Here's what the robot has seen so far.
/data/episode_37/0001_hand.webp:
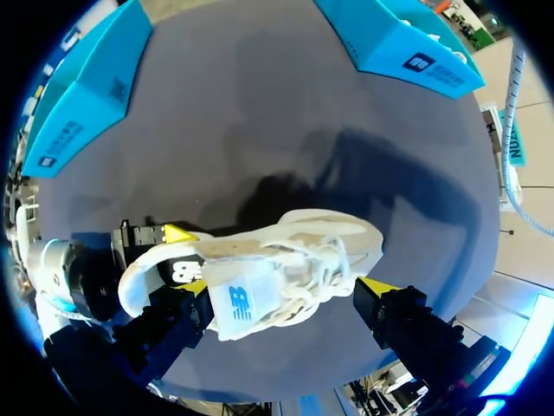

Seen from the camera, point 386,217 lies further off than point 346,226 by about three inches.
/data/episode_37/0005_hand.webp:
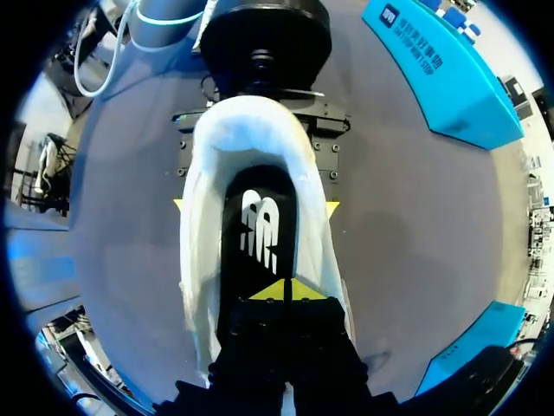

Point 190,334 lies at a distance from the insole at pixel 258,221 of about six inches.
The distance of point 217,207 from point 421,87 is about thirteen inches.
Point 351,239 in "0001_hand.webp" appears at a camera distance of seven inches.
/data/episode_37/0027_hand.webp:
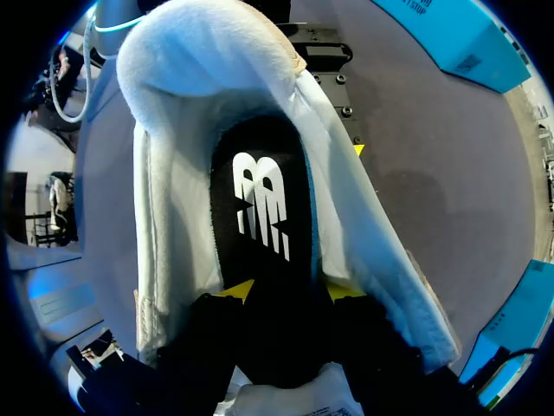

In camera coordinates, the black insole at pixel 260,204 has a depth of four inches.
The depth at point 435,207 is five inches.
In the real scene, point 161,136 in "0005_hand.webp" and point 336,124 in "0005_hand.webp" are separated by eight inches, point to point.
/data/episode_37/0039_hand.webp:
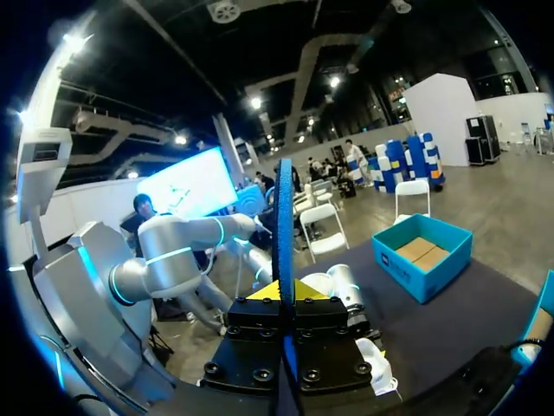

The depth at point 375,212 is one hundred twenty-nine inches.
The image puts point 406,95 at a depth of one hundred sixty-eight inches.
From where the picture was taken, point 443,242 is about twenty-three inches away.
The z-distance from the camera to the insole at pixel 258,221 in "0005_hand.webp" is five inches.
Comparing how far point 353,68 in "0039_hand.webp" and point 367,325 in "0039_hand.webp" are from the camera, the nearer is point 367,325 in "0039_hand.webp".
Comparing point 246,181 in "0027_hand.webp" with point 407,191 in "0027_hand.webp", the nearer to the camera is point 246,181 in "0027_hand.webp".
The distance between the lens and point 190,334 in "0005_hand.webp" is six inches.
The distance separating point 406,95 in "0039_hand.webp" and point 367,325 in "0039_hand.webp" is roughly two hundred seventy-two inches.
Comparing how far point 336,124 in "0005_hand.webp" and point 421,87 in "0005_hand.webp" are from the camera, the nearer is point 336,124 in "0005_hand.webp".
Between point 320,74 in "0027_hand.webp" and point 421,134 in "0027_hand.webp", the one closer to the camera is point 320,74 in "0027_hand.webp".
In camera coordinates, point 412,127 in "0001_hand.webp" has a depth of ten inches.
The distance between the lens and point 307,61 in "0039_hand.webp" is one hundred fifty-five inches.
